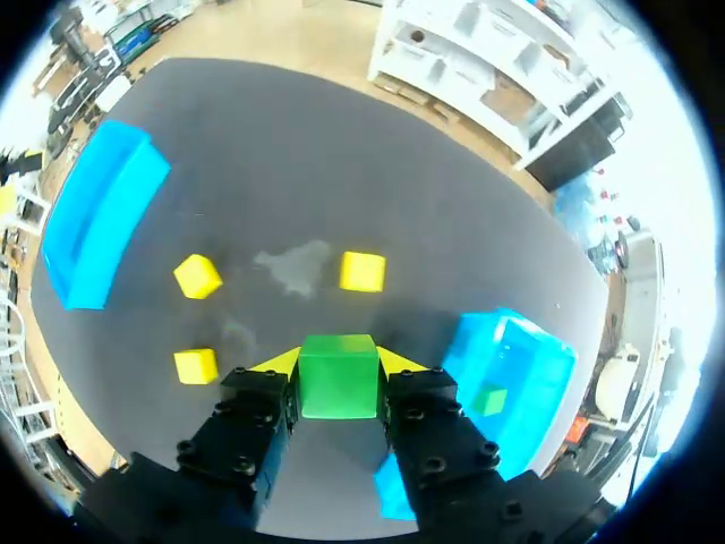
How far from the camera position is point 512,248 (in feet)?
0.818

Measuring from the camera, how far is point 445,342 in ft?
0.733

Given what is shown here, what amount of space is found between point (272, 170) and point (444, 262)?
0.212 metres

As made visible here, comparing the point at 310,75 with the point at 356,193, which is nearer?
the point at 356,193

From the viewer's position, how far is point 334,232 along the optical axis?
23.5 cm

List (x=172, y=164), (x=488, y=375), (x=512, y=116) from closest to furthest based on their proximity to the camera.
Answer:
(x=488, y=375), (x=172, y=164), (x=512, y=116)

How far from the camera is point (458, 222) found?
0.248 metres

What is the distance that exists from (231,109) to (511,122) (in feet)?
5.083

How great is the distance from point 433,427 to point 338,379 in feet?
0.155

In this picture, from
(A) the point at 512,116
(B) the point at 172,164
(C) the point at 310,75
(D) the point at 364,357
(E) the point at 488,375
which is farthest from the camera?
(A) the point at 512,116

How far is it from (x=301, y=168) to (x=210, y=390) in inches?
10.26

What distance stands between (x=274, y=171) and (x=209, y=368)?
217mm

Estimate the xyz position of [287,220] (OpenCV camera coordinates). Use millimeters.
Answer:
(-61, -45, 233)

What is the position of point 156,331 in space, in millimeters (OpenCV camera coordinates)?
(-217, 76, 200)

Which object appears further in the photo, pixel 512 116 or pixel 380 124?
pixel 512 116

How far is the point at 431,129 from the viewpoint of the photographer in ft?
0.887

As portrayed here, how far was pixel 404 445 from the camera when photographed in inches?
2.07

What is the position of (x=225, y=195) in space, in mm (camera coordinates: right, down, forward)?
(-136, -77, 234)

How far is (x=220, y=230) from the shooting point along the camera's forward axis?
0.743 feet

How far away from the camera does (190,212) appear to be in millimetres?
227

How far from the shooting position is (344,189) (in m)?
0.244

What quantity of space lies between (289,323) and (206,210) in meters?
0.155

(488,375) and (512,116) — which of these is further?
(512,116)
